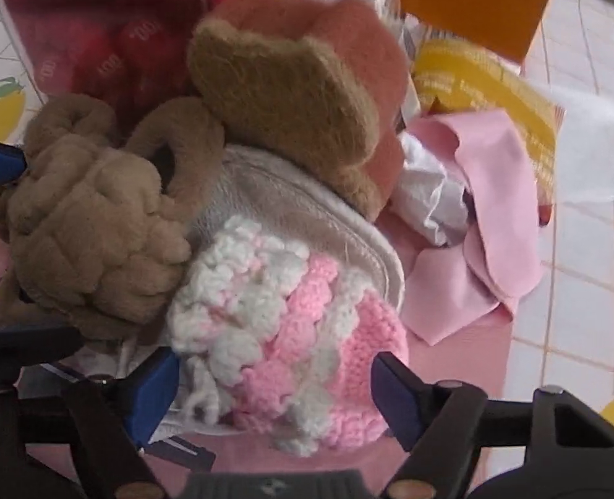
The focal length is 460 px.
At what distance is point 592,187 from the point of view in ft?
0.853

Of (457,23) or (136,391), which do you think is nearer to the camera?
(136,391)

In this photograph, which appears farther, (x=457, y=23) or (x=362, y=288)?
(x=457, y=23)

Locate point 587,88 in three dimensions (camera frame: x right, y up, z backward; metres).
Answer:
(0.231, 0.130, -0.314)

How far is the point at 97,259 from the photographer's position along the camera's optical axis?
5.37 inches

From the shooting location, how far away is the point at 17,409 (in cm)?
7.3

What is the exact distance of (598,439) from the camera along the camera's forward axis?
68 mm

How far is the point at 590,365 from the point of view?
20.5 cm

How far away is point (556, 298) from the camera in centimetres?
22.3

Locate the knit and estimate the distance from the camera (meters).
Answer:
(284, 329), 0.149 meters

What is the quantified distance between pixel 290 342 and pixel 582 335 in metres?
0.167

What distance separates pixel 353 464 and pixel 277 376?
6.7 centimetres

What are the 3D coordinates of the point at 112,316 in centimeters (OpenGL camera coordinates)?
(-6.8, -2.4, -15.2)

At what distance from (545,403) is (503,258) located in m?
0.137

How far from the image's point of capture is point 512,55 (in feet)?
0.828

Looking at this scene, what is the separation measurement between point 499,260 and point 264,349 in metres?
0.124

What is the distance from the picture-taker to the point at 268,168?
0.592ft
